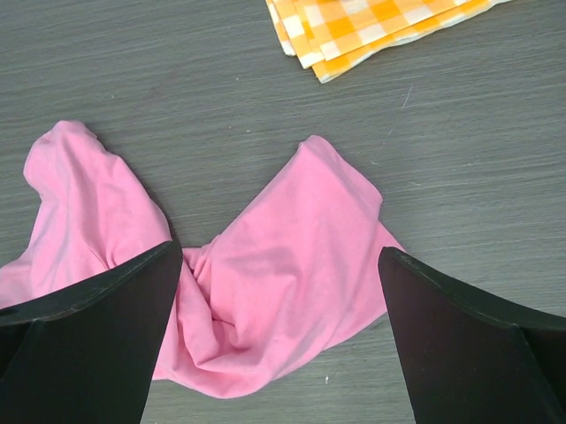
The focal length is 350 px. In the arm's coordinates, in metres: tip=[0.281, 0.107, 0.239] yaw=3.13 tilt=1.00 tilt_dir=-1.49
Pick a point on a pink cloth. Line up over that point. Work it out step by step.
Pink cloth: at (286, 284)
Where the gripper would land: (310, 254)
Offset right in the image ≈ -0.023 m
Offset up in the image ≈ -0.030 m
Image right, in the arm's axes = (cos(yaw), sin(yaw)) = (cos(3.13), sin(3.13)) = (-1.000, 0.012)
Image up, in the arm's axes = (-sin(yaw), cos(yaw)) = (-0.012, -1.000)
Move = offset right * image right + offset up * image up = -0.023 * (-1.000, 0.012) + (-0.030) * (-0.012, -1.000) = (0.023, 0.030) m
Target = tip + move = (0.281, 0.107) + (0.023, 0.030) = (0.304, 0.137) m
Length of the move = sqrt(0.023^2 + 0.030^2) = 0.038 m
Lined up before moving (within 0.02 m)? 0.038 >= 0.02, so no
